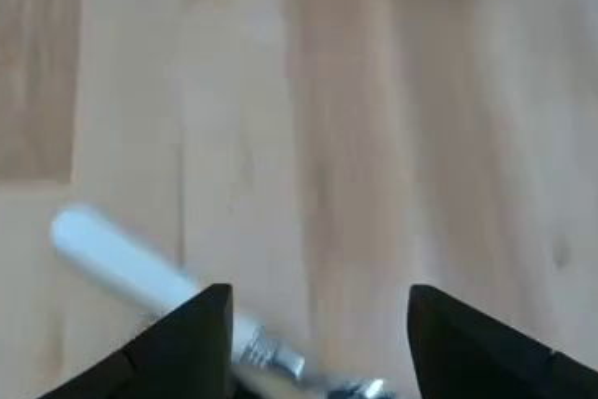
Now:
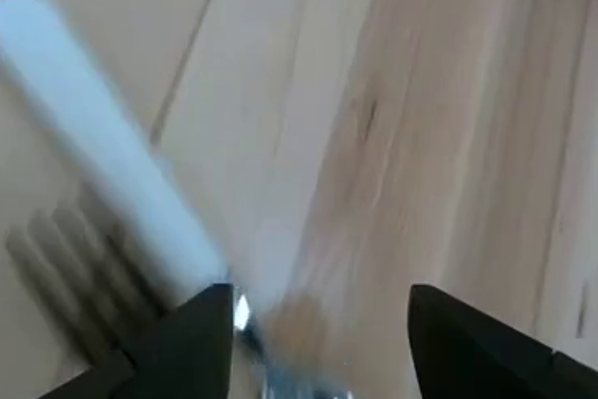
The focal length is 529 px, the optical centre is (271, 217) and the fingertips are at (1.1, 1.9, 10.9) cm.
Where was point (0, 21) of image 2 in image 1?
[63, 232]
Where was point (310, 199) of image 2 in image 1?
[302, 259]
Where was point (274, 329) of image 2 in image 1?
[315, 358]
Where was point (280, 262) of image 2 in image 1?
[298, 312]
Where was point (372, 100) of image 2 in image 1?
[321, 169]
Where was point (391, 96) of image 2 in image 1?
[336, 162]
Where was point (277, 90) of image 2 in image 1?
[250, 193]
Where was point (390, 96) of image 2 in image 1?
[335, 162]
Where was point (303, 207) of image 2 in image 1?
[300, 265]
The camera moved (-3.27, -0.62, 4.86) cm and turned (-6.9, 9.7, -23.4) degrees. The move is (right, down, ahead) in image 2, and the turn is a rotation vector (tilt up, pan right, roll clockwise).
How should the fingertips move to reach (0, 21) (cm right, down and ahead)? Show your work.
In image 1: (63, 232)
Lens distortion: small
Corrected for the turn = (63, 232) rotated by (6.9, -9.7, 23.4) degrees = (-24, 56)
Shift in y = 56 - 21 = 35 px
Pixels from centre = 56 - 217 = -161 px
Depth = (focal length * move down - pixels from centre * move ahead) / shift = (529 * (-0.62) - (-161) * 4.86) / 35 = (-327.98 - (-782.46)) / 35 = 454.48 / 35 = 13.0 cm
Right of the camera = (x - centre x) * depth / focal length = (0 - 271) * 13.0 / 529 = -6.7 cm
Down from the camera = (y - centre y) * depth / focal length = (21 - 217) * 13.0 / 529 = -4.8 cm
Offset = (right, down, depth) - fingertips = (-6.7, -4.8, 13.0) - (1.1, 1.9, 10.9) = (-7.8, -6.7, 2.1) cm
Between the fingers? no
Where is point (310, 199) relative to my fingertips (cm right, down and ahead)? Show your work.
In image 1: (302, 259)
Lens distortion: small
Corrected for the turn = (302, 259) rotated by (6.9, -9.7, 23.4) degrees = (208, 188)
Shift in x = 208 - 310 = -102 px
Pixels from centre = 208 - 271 = -63 px
Depth = (focal length * move right - pixels from centre * move ahead) / shift = (529 * (-3.27) - (-63) * 4.86) / (-102) = (-1729.83 - (-306.18)) / (-102) = -1423.65 / (-102) = 14.0 cm
Right of the camera = (x - centre x) * depth / focal length = (310 - 271) * 14.0 / 529 = 1.0 cm
Down from the camera = (y - centre y) * depth / focal length = (199 - 217) * 14.0 / 529 = -0.5 cm
Offset = (right, down, depth) - fingertips = (1.0, -0.5, 14.0) - (1.1, 1.9, 10.9) = (-0.1, -2.4, 3.1) cm
Between the fingers? no
